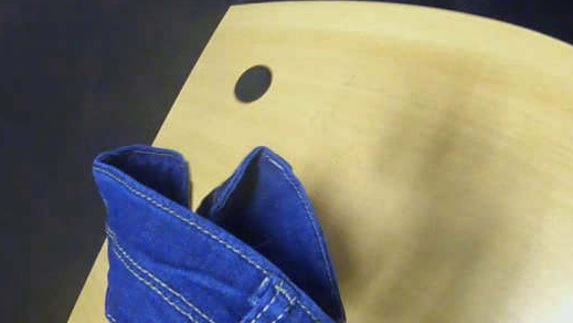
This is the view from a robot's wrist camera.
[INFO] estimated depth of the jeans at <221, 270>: 93 millimetres
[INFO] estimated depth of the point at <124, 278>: 100 millimetres
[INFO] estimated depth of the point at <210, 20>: 510 millimetres
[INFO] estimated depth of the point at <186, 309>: 92 millimetres
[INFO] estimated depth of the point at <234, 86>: 443 millimetres
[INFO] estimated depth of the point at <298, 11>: 432 millimetres
